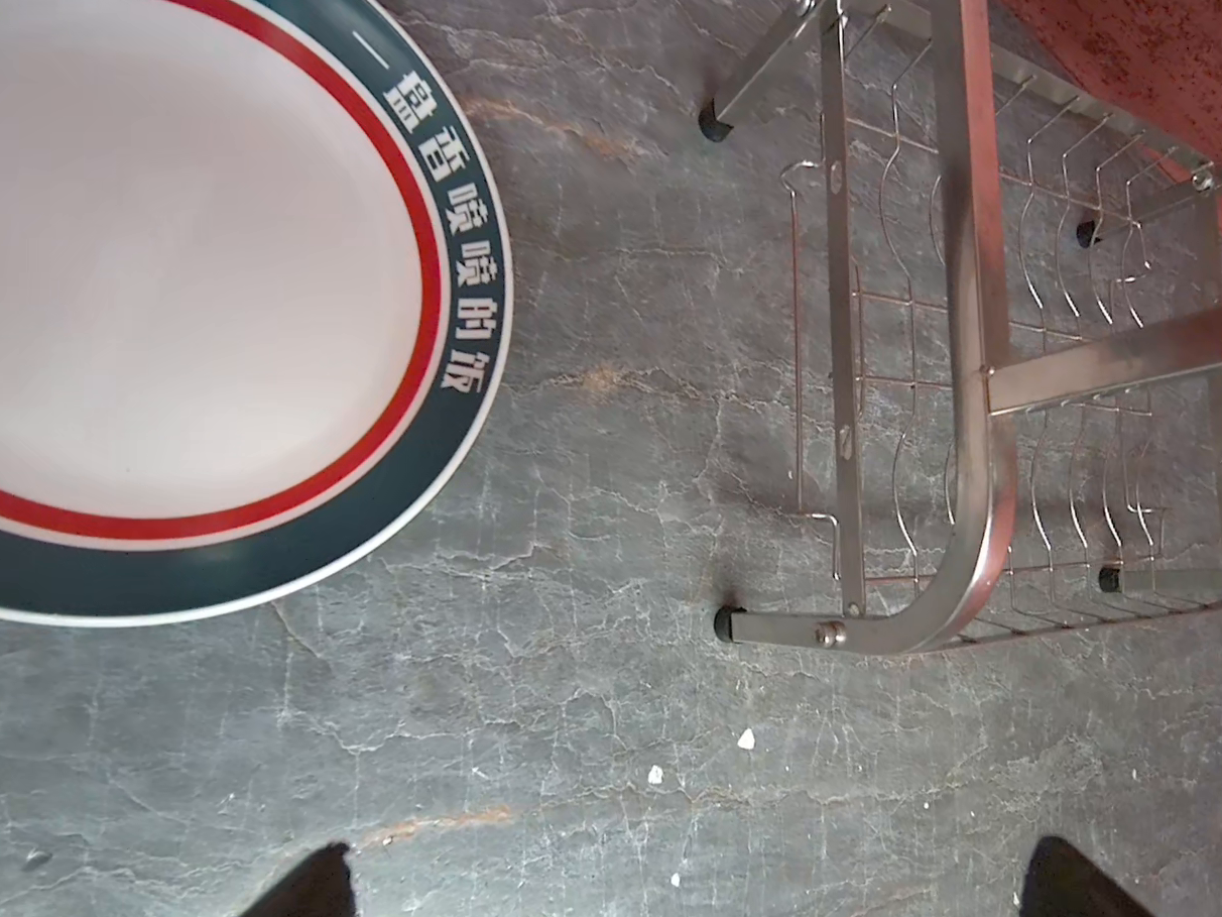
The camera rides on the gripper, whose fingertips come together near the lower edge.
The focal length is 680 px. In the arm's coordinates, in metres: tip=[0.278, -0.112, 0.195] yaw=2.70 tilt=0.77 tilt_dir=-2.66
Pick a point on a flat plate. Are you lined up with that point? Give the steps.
Flat plate: at (86, 248)
Going straight down, the gripper lands at: (442, 690)
Offset right in the picture ≈ -0.106 m
Offset up in the picture ≈ 0.126 m
Picture right, in the arm's axes = (cos(yaw), sin(yaw)) = (cos(2.70), sin(2.70)) = (-0.904, 0.427)
Picture up, in the arm's axes = (-sin(yaw), cos(yaw)) = (-0.427, -0.904)
Move = offset right × picture right + offset up × picture up = -0.106 × (-0.904, 0.427) + 0.126 × (-0.427, -0.904) = (0.042, -0.159) m
New position = tip + move = (0.278, -0.112) + (0.042, -0.159) = (0.320, -0.271) m
Length of the move = √(0.042² + (-0.159)²) = 0.164 m
Lined up (within 0.02 m)? 0.164 ≥ 0.02, so no
